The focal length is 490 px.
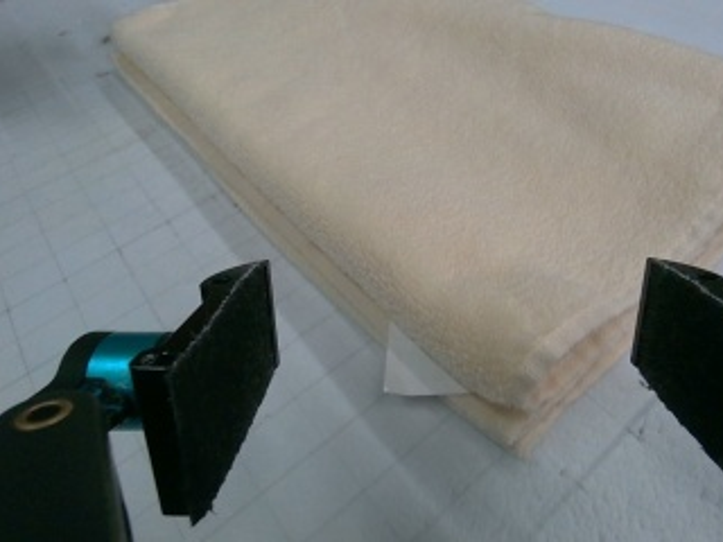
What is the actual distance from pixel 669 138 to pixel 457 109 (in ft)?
0.277

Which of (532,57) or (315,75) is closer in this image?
(532,57)

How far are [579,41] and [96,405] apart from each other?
0.229 metres

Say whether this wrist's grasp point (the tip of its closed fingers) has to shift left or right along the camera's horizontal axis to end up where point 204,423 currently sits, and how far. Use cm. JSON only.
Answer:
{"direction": "left", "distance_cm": 4.1}

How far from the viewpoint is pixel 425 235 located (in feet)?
0.522

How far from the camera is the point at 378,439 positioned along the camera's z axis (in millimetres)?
152

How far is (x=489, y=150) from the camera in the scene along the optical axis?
0.189 meters

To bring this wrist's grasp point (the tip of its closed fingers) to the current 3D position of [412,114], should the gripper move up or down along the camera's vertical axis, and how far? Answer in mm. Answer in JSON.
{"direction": "up", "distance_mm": 76}

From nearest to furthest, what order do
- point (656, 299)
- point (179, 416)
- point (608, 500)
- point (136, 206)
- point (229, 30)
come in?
point (179, 416), point (656, 299), point (608, 500), point (136, 206), point (229, 30)

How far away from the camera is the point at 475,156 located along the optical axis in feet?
0.614

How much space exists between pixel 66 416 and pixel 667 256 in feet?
0.514

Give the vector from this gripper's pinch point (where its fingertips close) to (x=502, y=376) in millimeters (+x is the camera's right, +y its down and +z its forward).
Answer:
(18, 21, 14)

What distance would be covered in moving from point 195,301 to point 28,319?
71 millimetres

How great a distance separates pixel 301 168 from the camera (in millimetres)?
195

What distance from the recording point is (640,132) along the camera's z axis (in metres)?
0.175

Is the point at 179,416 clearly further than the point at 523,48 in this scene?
No

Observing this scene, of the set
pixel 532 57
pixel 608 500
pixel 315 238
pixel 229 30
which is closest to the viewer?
pixel 608 500

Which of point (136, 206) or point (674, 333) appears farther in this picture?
point (136, 206)

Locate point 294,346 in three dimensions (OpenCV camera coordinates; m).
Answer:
(-0.023, 0.027, 0.179)

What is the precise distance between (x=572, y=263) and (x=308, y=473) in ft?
0.337

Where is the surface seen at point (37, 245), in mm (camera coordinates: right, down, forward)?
(-150, -12, 241)

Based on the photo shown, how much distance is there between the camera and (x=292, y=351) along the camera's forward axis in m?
0.178

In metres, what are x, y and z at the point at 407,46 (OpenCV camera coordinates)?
(0.024, -0.115, 0.250)

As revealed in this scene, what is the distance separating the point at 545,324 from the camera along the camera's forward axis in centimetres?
12.8

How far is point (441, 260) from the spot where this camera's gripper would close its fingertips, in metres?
0.041

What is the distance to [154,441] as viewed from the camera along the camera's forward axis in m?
0.068

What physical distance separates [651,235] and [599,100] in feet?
0.232
